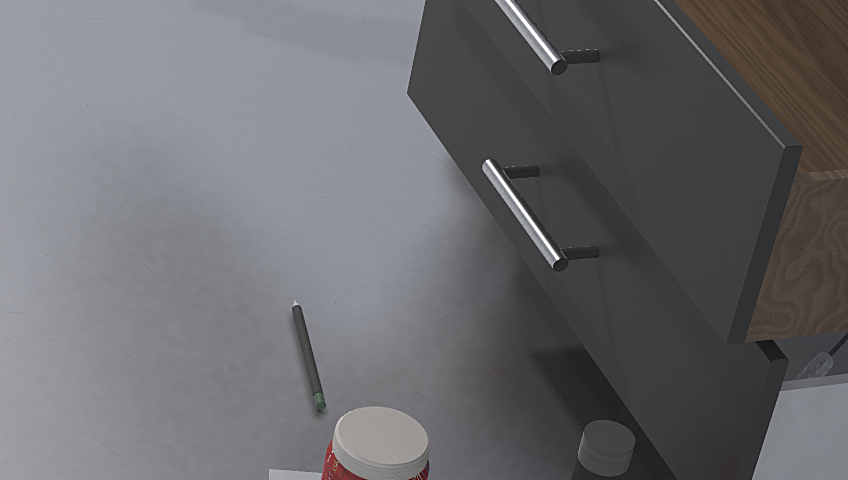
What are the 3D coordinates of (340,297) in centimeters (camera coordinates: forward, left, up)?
(195.8, 6.2, -4.3)

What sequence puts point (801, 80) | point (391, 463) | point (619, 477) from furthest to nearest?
1. point (801, 80)
2. point (391, 463)
3. point (619, 477)

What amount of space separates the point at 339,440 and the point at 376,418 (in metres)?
0.034

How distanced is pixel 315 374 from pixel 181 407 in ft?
0.341

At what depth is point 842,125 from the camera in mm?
1673

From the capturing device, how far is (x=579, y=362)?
76.49 inches

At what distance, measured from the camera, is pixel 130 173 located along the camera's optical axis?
204.5 centimetres

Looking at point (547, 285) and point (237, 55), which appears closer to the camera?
point (547, 285)

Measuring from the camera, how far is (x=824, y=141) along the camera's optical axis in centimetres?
165.2

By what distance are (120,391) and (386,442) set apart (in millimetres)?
278

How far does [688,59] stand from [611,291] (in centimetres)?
22.5

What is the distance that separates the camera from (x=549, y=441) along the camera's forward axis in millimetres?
1858

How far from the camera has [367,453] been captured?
1602 millimetres

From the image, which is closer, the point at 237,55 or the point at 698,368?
the point at 698,368

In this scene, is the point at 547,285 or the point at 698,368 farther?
the point at 547,285

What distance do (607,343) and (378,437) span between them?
15.8cm

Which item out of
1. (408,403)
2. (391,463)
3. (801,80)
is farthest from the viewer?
(408,403)

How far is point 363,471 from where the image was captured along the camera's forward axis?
1.600 m

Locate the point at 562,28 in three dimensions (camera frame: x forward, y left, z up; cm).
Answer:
(159.6, -8.4, 12.9)

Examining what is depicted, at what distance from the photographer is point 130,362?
184.8 cm

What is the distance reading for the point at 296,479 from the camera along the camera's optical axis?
69.64 inches

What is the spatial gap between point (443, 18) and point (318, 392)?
277mm

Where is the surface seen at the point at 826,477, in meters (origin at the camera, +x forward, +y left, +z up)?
(1.556, -0.239, -0.141)
